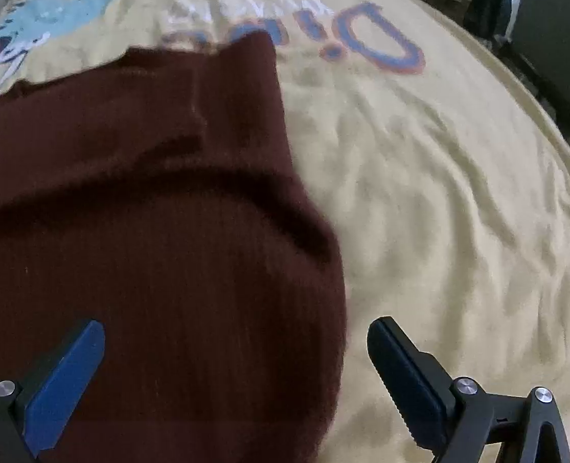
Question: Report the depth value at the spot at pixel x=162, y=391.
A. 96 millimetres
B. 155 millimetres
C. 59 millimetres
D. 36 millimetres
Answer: B

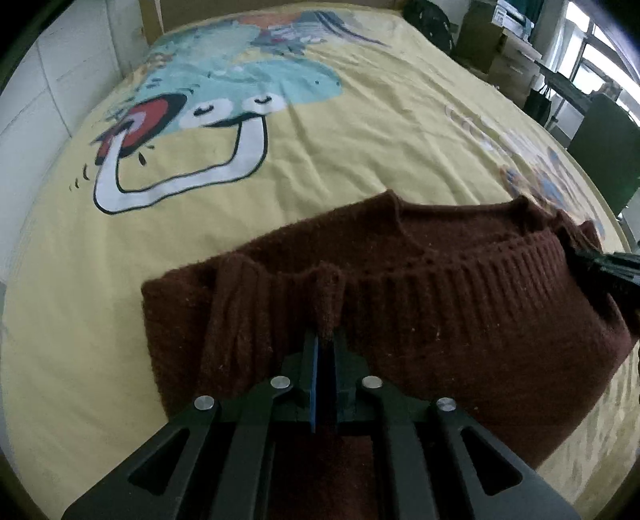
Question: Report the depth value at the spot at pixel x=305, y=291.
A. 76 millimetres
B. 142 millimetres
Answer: B

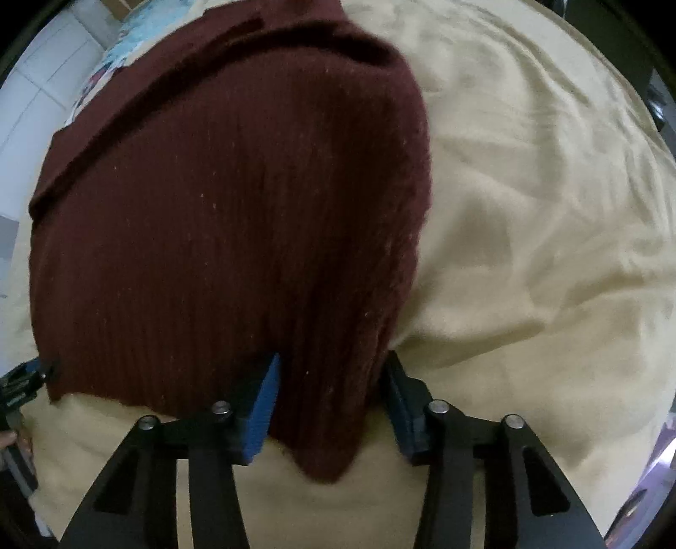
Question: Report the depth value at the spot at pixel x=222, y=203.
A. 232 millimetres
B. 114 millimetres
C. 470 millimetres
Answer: B

